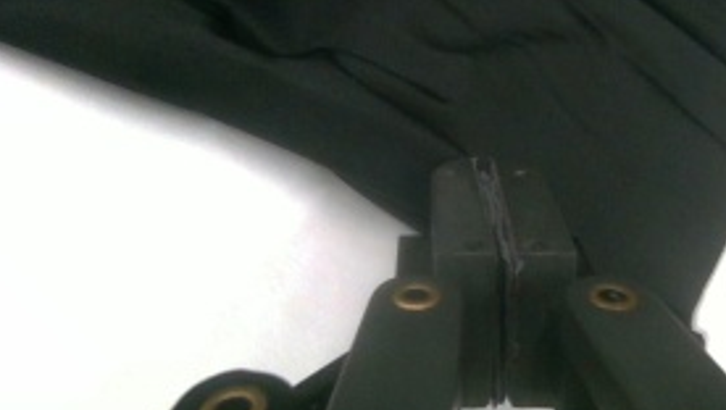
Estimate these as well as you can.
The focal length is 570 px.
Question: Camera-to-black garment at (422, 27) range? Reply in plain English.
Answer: 15.7 centimeters, roughly.

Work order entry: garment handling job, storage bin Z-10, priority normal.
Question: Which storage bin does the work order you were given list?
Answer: Z-10

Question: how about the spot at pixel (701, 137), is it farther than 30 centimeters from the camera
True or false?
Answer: False

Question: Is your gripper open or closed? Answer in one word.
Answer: Closed

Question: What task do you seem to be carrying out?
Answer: Handling or folding dark fabric

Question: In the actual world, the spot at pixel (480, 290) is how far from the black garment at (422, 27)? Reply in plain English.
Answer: Roughly 10.0 centimeters.

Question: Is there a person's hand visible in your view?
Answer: No, none is visible

